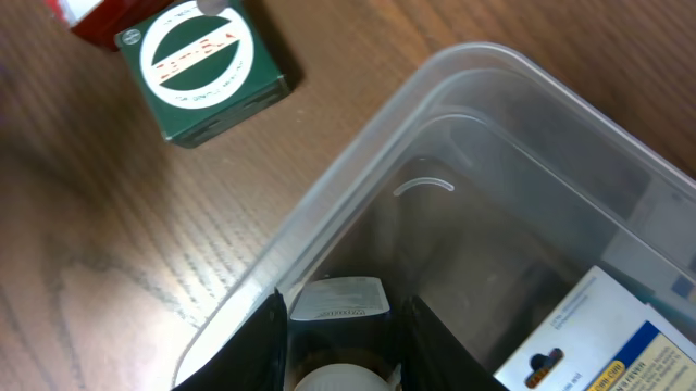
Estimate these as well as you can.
[request] How far does the hand have to reach forward to get level with the dark green ointment box @ (209, 76)?
[reply] Approximately 10.3 cm.
[request] need the TCP aimed at the dark green ointment box @ (209, 76), camera frame up or down?
[reply] Up.
[request] left or right of the gripper, the container @ (492, 190)?
[reply] Right.
[request] For alignment with the dark green ointment box @ (209, 76), would you move the gripper left or right?
[reply] Left.
[request] From the tips of the fingers, how far forward along the approach axis is the container @ (492, 190)?
[reply] Approximately 9.7 cm.
